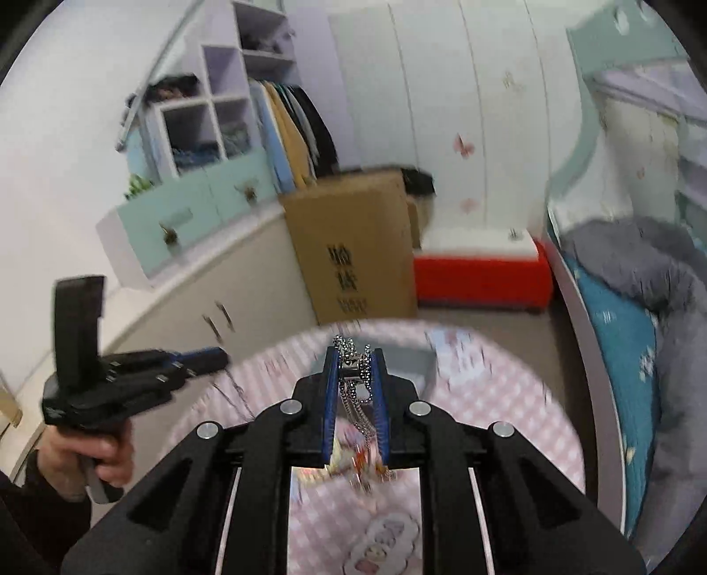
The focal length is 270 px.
(1) dist the spot at 382,179 to the spot at 181,160?
A: 1440 millimetres
B: 743 millimetres
C: 198 millimetres
D: 383 millimetres
Solution: B
(2) Between the spot at 181,160 and the spot at 509,214, which is nearer the lens?
A: the spot at 509,214
B: the spot at 181,160
Solution: B
(3) Could you estimate how far the spot at 203,92 is from the camera?
A: 455 millimetres
B: 730 millimetres
Solution: B
(4) Let me know the depth of the spot at 435,154.
A: 453 millimetres
B: 2316 millimetres
C: 1344 millimetres
D: 780 millimetres
Solution: C
(5) Which lies at a shorter distance from the camera: the spot at 230,325 or the spot at 503,205?
A: the spot at 503,205
B: the spot at 230,325
Solution: B
(6) For this image, determine the depth of the spot at 382,179.
A: 960 millimetres
B: 454 millimetres
Solution: A
